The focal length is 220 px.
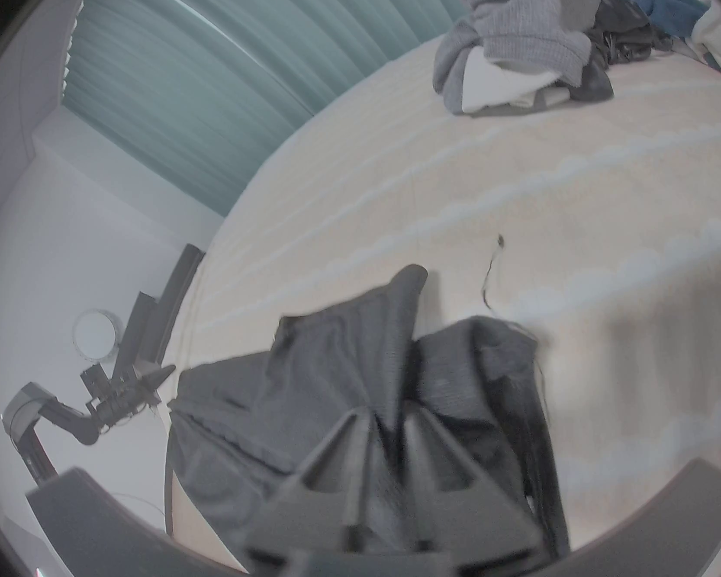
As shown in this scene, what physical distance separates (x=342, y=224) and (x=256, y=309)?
0.520 ft

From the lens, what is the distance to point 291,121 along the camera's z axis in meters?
1.31

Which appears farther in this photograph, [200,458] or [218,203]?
[218,203]

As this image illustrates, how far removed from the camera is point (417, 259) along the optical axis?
0.14 meters

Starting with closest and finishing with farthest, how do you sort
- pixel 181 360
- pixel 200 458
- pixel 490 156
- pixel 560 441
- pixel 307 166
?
pixel 560 441, pixel 490 156, pixel 200 458, pixel 307 166, pixel 181 360

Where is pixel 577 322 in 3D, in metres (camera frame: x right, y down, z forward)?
(0.093, 0.014, 0.070)

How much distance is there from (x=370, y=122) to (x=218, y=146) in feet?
6.34

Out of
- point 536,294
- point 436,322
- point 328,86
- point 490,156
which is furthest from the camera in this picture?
point 328,86

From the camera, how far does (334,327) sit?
17.4 cm

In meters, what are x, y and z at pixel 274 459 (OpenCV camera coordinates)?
(-0.077, 0.145, 0.157)

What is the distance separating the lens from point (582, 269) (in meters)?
0.07

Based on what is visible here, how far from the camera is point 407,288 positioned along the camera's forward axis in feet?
0.43

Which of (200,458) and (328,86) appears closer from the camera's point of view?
(200,458)

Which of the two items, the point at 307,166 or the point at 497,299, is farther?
the point at 307,166

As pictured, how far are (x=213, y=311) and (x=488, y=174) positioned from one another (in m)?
0.52

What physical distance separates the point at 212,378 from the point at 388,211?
1.108 feet

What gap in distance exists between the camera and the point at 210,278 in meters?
0.62

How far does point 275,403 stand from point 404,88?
560mm

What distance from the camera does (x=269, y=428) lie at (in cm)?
17.2

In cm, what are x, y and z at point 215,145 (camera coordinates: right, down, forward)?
(-125.0, -119.6, 152.7)

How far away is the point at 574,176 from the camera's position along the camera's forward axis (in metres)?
0.09

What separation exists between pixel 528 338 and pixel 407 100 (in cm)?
40.6

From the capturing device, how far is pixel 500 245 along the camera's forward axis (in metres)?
0.11
